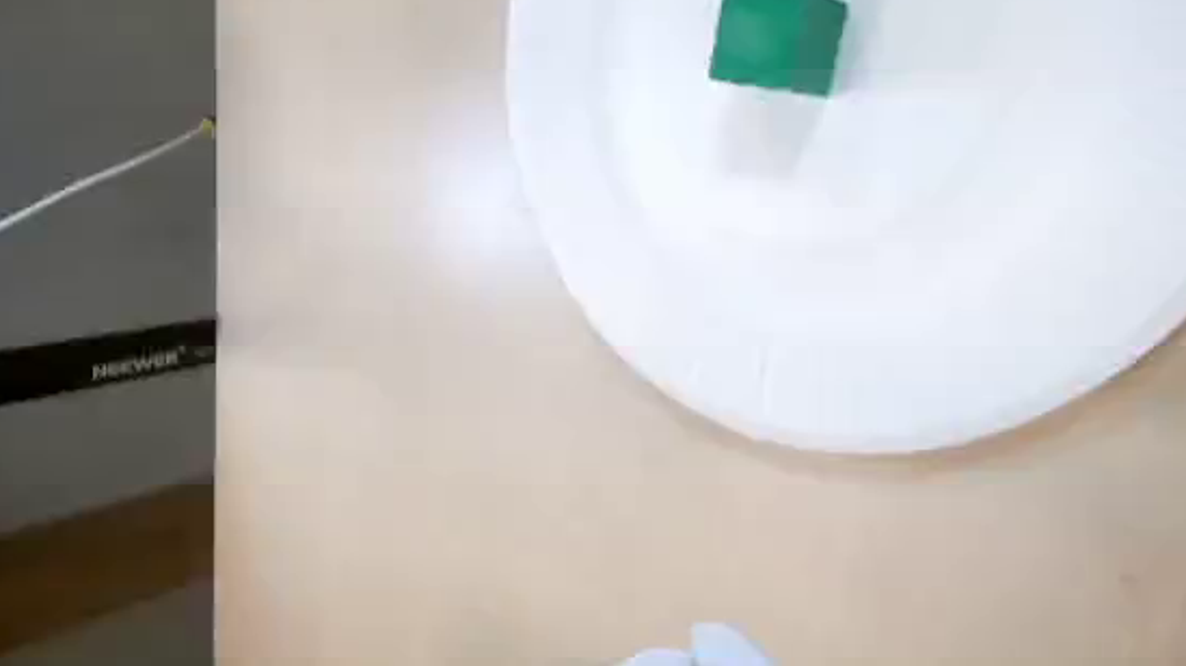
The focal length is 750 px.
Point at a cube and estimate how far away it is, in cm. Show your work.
Pixel: (780, 42)
Endpoints: (718, 24), (839, 47)
Span in the image = √((839 - 718)² + (47 - 24)²) = 123 px
Actual span ≈ 2.9 cm
Distance from the camera = focal length · actual span / span in the image = 750 · 2.9 / 123 = 17.7 cm
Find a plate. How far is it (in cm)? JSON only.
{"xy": [955, 301], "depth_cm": 16.5}
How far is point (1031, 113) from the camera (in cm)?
15.3
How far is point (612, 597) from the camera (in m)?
0.262
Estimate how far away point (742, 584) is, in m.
0.223
